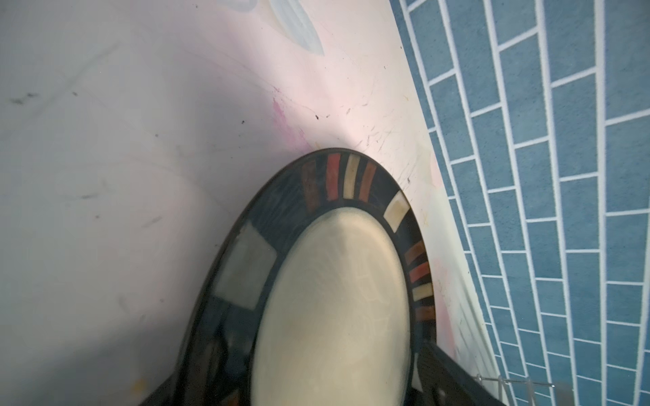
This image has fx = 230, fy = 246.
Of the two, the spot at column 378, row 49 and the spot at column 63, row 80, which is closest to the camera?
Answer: The spot at column 63, row 80
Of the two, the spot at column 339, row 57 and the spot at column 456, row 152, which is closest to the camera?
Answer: The spot at column 339, row 57
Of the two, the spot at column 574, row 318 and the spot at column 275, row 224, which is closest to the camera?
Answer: The spot at column 275, row 224
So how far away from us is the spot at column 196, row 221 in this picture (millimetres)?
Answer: 99mm
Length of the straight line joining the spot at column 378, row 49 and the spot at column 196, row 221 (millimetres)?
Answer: 262mm
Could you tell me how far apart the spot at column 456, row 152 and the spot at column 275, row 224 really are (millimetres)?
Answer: 380mm
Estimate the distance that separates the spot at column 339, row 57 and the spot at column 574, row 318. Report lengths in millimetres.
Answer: 594mm
